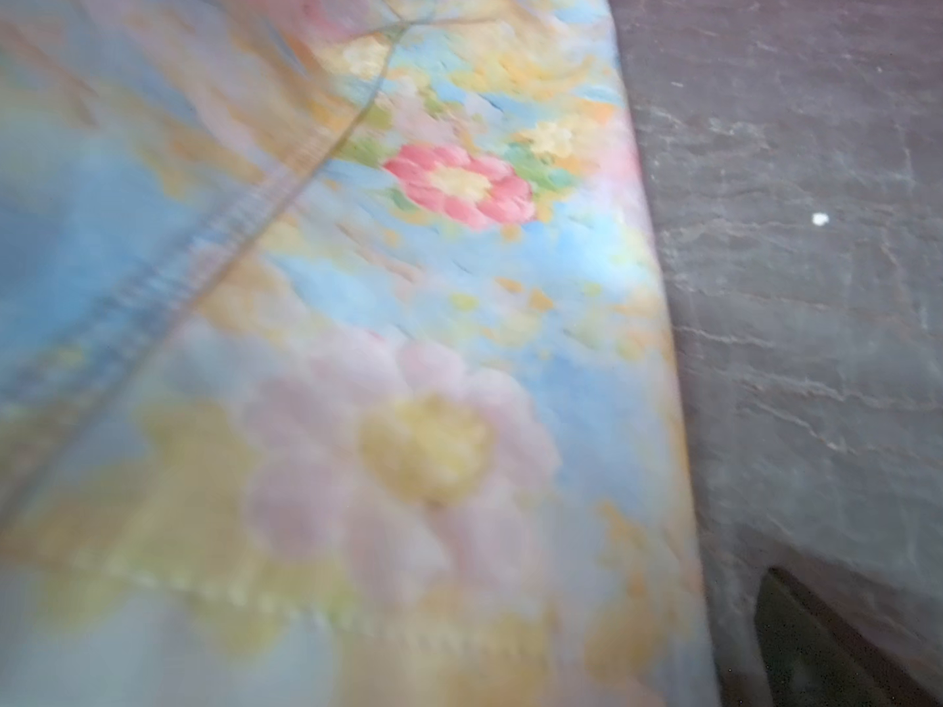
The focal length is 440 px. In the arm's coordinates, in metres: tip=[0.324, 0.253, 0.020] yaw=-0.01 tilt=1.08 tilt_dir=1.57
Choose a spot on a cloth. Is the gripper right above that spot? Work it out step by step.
Cloth: pixel (421, 276)
Spot straight below the gripper: (537, 606)
Error right in the image ≈ -0.035 m
Error up in the image ≈ 0.078 m
Image right, in the arm's axes = (cos(yaw), sin(yaw)) = (cos(-0.01), sin(-0.01)) = (1.000, -0.010)
Image up, in the arm's axes = (-sin(yaw), cos(yaw)) = (0.010, 1.000)
Move = error right × image right + error up × image up = -0.035 × (1.000, -0.010) + 0.078 × (0.010, 1.000) = (-0.034, 0.078) m
Goal = tip + move = (0.324, 0.253) + (-0.034, 0.078) = (0.290, 0.331) m
Length of the move = √((-0.034)² + 0.078²) = 0.085 m
Lined up (within 0.02 m)? 0.085 ≥ 0.02, so no
